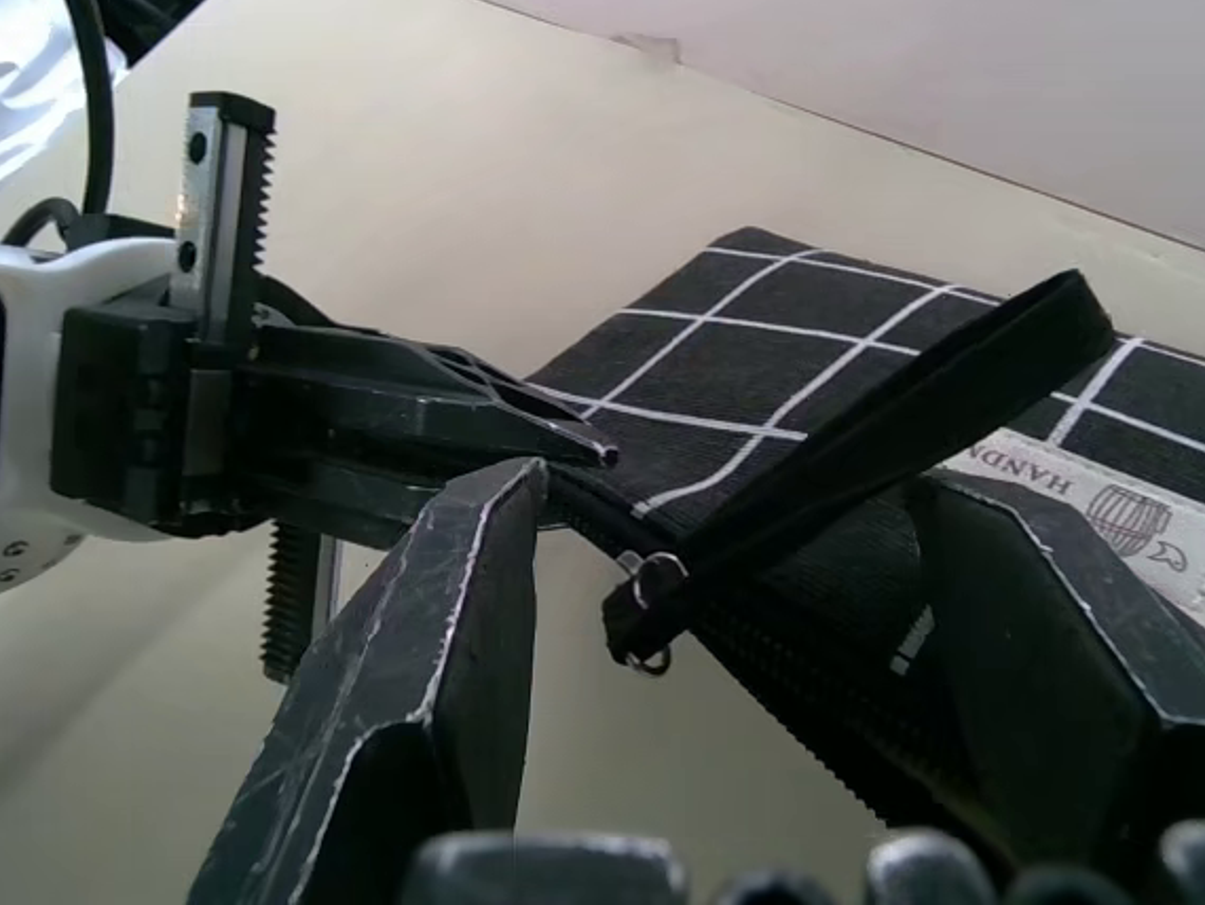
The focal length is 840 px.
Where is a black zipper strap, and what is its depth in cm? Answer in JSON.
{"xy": [1022, 349], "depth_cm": 8.4}
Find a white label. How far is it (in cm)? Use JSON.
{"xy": [1187, 546], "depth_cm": 12.1}
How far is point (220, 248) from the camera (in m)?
0.15
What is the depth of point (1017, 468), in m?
0.14
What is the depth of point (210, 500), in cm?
14.8
